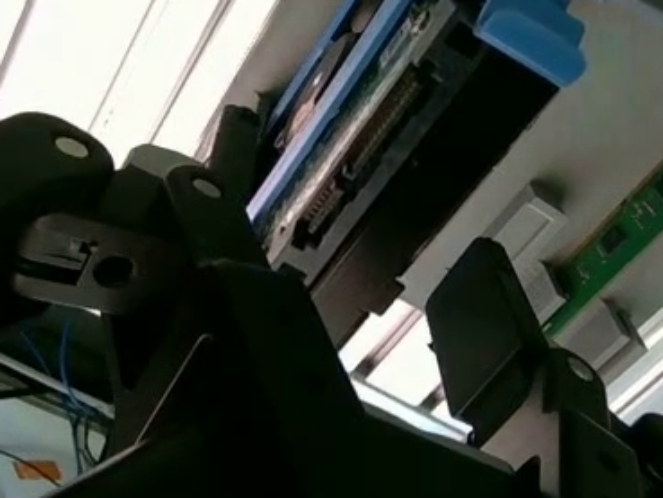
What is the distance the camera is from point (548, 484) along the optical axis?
0.09 meters

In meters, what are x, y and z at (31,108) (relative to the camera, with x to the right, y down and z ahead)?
(-0.122, -0.057, 0.284)

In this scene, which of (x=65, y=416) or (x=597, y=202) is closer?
(x=597, y=202)

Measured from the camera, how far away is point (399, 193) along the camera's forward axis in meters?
0.13

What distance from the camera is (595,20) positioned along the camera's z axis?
0.25 metres

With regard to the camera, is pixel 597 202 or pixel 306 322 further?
pixel 597 202

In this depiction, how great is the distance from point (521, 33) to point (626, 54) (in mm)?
178

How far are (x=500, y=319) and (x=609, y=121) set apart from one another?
164 mm

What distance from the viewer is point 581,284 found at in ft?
0.96

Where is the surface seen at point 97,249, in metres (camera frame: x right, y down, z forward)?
(-0.034, 0.000, 0.102)

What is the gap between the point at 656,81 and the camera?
26.5 cm

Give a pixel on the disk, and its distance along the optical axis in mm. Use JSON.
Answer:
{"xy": [363, 137], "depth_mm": 128}

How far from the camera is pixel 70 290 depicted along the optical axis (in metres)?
0.10

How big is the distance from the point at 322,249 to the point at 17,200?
0.06 meters

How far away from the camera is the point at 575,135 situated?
10.84 inches

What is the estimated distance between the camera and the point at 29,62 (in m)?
0.27

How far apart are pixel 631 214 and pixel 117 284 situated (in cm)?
23.5
